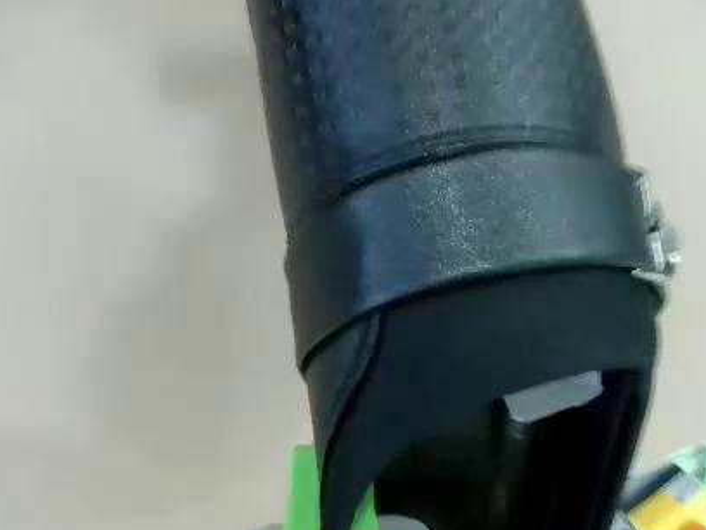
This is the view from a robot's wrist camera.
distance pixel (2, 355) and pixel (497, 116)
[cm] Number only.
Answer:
25.0
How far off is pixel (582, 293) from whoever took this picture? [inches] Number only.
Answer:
3.8
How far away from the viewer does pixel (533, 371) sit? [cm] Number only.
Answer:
9.4
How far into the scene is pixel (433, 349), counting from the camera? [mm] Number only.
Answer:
97
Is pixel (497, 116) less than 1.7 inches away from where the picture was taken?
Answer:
No
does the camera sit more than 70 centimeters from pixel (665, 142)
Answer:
No
